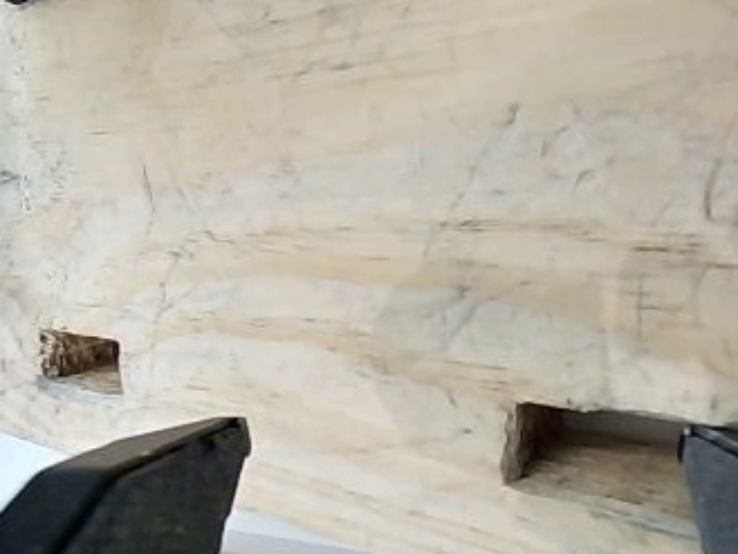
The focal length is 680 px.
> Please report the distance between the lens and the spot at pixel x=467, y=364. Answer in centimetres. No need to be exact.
11 cm
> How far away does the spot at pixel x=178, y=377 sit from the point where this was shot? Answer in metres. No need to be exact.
0.16 m
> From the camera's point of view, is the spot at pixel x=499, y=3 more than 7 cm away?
yes
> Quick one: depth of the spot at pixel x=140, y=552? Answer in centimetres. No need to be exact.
7 cm
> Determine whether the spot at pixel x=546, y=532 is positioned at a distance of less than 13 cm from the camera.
yes
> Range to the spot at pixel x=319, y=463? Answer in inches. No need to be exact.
5 in
